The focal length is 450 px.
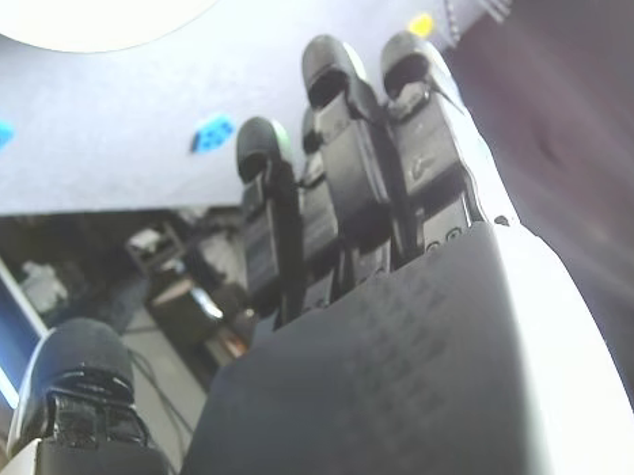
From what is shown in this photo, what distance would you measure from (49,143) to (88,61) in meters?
0.078

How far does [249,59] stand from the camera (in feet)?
1.402

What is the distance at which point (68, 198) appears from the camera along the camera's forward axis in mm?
409

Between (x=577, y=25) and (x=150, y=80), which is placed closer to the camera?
(x=150, y=80)

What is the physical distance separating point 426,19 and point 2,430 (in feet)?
2.392

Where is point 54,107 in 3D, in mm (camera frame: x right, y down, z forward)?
(-184, -91, 309)

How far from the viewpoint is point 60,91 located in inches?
11.89

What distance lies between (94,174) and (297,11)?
0.242 m

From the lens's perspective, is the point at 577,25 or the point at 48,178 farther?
the point at 577,25

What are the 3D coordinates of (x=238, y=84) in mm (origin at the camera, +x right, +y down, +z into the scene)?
(-80, -155, 451)

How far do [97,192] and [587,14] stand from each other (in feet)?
2.180

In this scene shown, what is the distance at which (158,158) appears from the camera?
460mm

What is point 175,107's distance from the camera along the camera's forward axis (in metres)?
0.411

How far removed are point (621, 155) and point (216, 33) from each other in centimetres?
60.5

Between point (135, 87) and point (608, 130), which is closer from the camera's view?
point (135, 87)

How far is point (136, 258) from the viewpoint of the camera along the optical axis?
143.7 centimetres

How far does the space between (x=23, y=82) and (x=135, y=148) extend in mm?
146

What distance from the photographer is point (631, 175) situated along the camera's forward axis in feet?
2.161

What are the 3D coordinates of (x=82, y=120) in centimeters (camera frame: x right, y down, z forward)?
(-18.0, -9.0, 34.0)

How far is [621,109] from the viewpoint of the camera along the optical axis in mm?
632

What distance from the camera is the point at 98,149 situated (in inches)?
15.01
